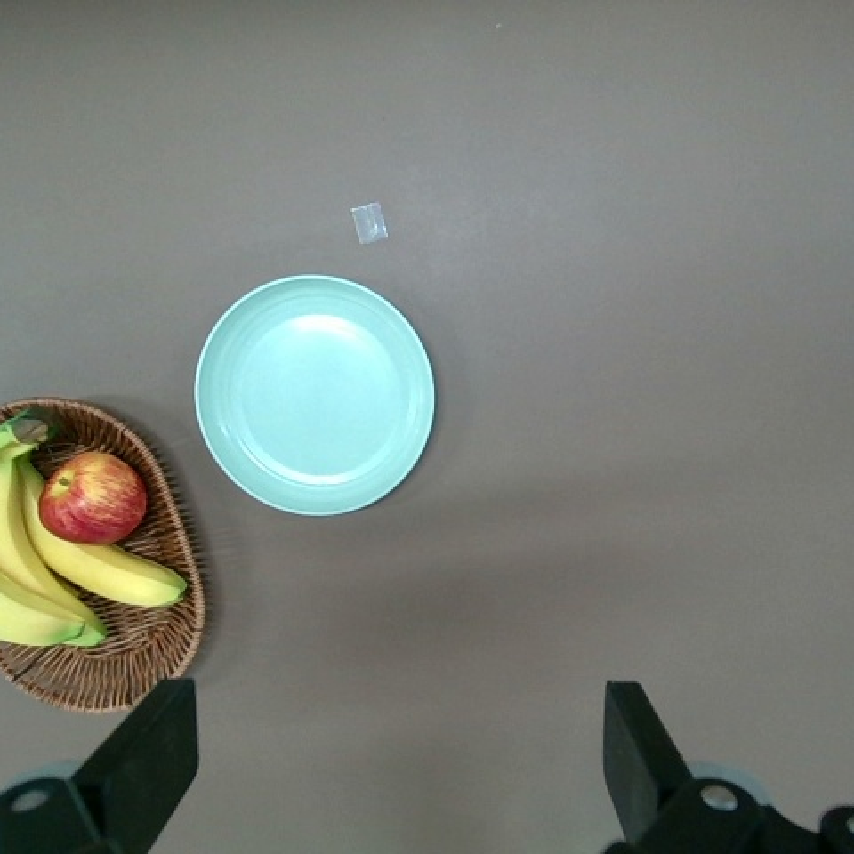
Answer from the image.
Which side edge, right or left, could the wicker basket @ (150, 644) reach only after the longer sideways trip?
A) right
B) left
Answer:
A) right
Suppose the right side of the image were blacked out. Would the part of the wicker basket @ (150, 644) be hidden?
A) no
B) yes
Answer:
A) no
